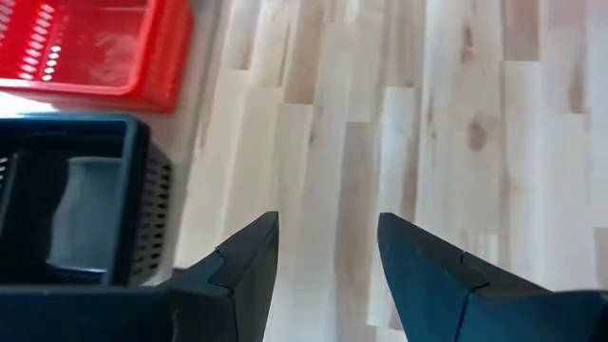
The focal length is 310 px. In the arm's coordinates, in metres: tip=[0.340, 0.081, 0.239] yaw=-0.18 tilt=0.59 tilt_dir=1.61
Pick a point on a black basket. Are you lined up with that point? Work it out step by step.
Black basket: pixel (85, 169)
Going straight down, the gripper lands at: (348, 240)
Offset right in the picture ≈ -0.201 m
Offset up in the picture ≈ 0.052 m
Picture right, in the arm's axes = (cos(yaw), sin(yaw)) = (cos(-0.18), sin(-0.18)) = (0.984, -0.179)
Picture up, in the arm's axes = (-sin(yaw), cos(yaw)) = (0.179, 0.984)
Move = offset right × picture right + offset up × picture up = -0.201 × (0.984, -0.179) + 0.052 × (0.179, 0.984) = (-0.188, 0.087) m
Target = tip + move = (0.340, 0.081) + (-0.188, 0.087) = (0.152, 0.168) m
Distance to move = √((-0.188)² + 0.087²) = 0.207 m
Lined up (within 0.02 m)? 0.207 ≥ 0.02, so no
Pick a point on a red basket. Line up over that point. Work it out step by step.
Red basket: pixel (93, 52)
Going straight down, the gripper lands at: (348, 240)
Offset right in the picture ≈ -0.320 m
Offset up in the picture ≈ 0.238 m
Picture right, in the arm's axes = (cos(yaw), sin(yaw)) = (cos(-0.18), sin(-0.18)) = (0.984, -0.179)
Picture up, in the arm's axes = (-sin(yaw), cos(yaw)) = (0.179, 0.984)
Move = offset right × picture right + offset up × picture up = -0.320 × (0.984, -0.179) + 0.238 × (0.179, 0.984) = (-0.272, 0.291) m
Target = tip + move = (0.340, 0.081) + (-0.272, 0.291) = (0.068, 0.372) m
Distance to move = √((-0.272)² + 0.291²) = 0.398 m
Lined up to begin with (within 0.02 m)? 0.398 ≥ 0.02, so no
